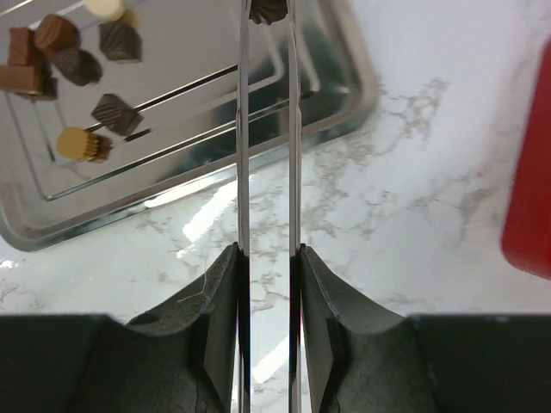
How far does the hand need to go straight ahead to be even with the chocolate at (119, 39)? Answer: 8.0 inches.
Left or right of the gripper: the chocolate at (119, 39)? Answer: Left.
